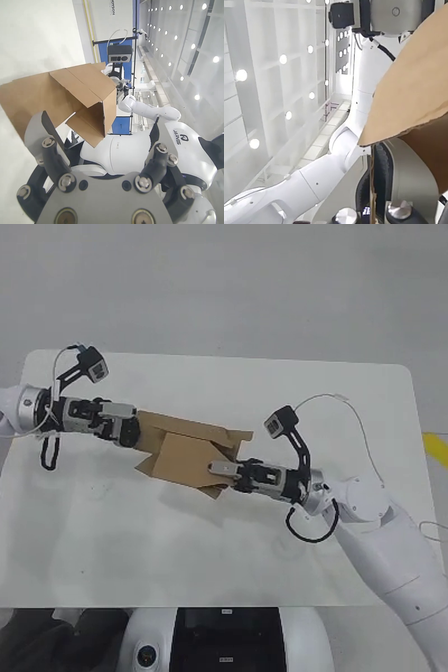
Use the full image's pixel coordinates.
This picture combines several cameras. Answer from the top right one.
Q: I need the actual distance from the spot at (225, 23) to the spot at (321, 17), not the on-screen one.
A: roughly 2.78 m
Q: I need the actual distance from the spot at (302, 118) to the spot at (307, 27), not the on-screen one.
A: roughly 2.43 m
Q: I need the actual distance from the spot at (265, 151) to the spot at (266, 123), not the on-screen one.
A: roughly 0.67 m
